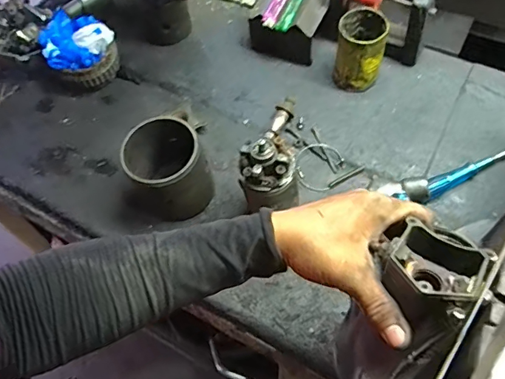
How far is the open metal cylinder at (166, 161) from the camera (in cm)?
64.0
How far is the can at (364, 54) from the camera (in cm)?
73.0
